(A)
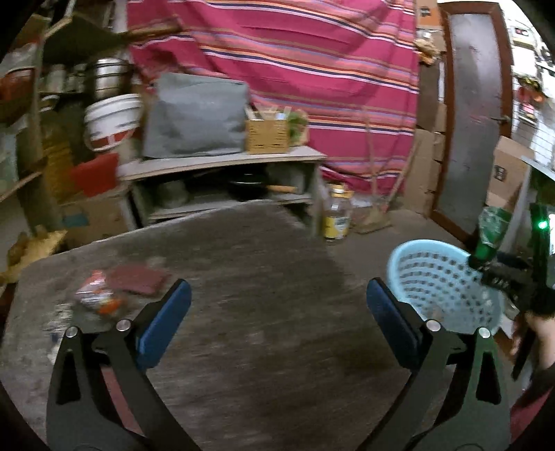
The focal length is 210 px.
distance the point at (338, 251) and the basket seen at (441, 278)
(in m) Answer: It's about 0.788 meters.
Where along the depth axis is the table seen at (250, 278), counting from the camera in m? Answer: It's roughly 0.302 meters from the lens.
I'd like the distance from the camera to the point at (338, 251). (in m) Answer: It's about 1.143 meters away.
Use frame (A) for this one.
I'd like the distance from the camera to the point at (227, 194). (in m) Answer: The camera is 0.924 meters from the point at (227, 194).
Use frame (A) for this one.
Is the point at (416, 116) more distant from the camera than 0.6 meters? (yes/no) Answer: yes
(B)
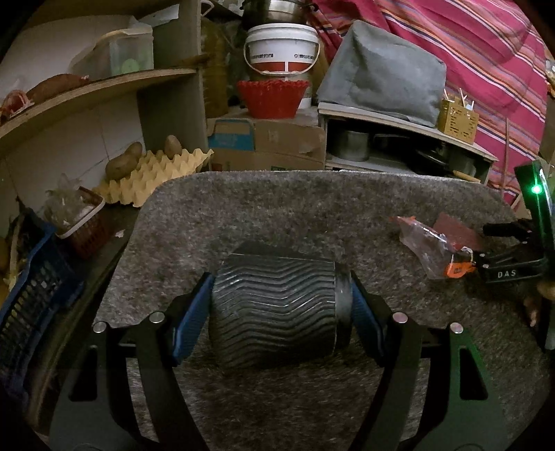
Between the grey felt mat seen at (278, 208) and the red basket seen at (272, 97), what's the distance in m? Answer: Roughly 0.468 meters.
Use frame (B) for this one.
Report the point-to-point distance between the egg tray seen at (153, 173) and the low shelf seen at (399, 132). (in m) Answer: I'd say 0.859 meters.
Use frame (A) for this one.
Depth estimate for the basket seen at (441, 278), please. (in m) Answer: The depth is 0.357 meters.
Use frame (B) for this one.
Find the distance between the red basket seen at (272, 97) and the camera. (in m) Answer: The depth is 0.557 meters.
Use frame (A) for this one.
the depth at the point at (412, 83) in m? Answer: Maybe 1.075 meters.
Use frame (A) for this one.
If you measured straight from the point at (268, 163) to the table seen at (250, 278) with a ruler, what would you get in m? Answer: They're about 0.727 meters apart.
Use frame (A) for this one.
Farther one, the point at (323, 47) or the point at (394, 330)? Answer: The point at (323, 47) is deeper.
